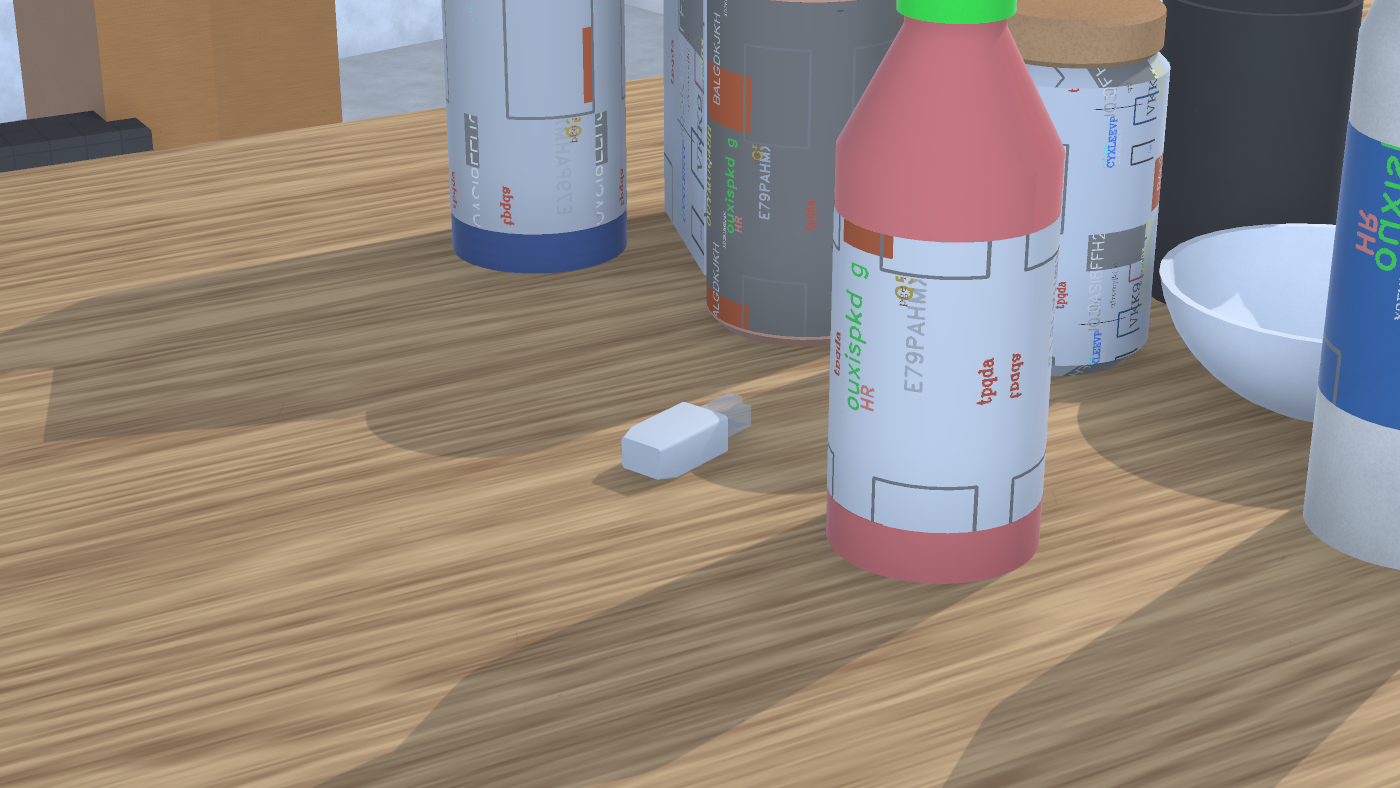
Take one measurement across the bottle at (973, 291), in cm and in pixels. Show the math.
Physical size: about 5.7 cm
Opposite edges: (832, 287), (1055, 294)
Apparent size = sqrt((1055 - 832)^2 + (294 - 287)^2) = 223 px
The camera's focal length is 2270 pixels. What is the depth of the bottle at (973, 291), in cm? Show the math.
Distance = focal length * physical size / apparent size = 2270 * 5.7 / 223 = 58.0 cm
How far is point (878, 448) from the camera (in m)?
0.593
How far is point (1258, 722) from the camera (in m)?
0.538
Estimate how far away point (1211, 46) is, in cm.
75.1
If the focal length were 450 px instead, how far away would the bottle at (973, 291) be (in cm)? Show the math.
Distance = focal length * physical size / apparent size = 450 * 5.7 / 223 = 11.5 cm
